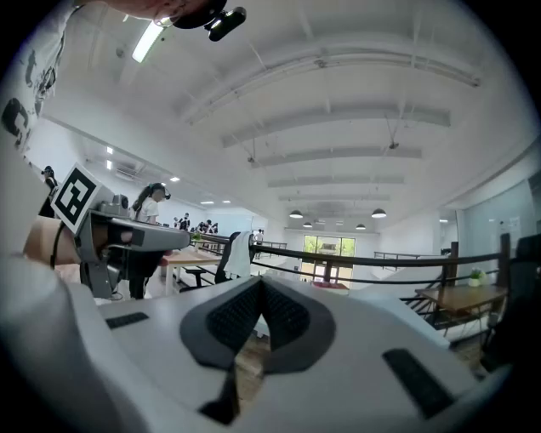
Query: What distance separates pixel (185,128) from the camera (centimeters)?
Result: Roughly 235 centimeters from the viewpoint.
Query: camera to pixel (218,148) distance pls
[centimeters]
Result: I'd estimate 325 centimeters.
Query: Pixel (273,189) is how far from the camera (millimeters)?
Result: It's about 6016 millimeters away.
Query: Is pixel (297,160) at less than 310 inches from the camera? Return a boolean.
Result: True
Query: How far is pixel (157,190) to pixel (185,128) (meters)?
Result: They're about 2.00 meters apart.
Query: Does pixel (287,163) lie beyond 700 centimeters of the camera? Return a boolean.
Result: False
